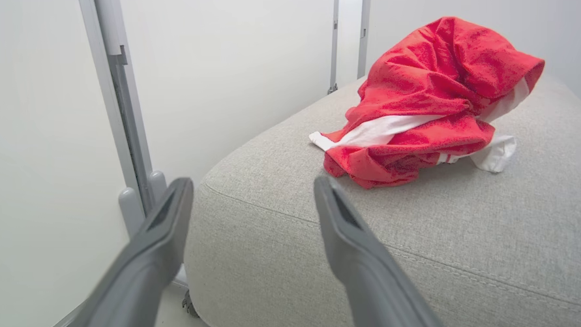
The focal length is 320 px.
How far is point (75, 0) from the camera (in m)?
0.479
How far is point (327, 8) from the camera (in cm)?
135.5
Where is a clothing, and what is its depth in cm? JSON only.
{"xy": [426, 100], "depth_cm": 30.9}
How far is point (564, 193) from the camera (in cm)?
30.3
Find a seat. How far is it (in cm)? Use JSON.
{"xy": [529, 252], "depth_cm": 25.6}
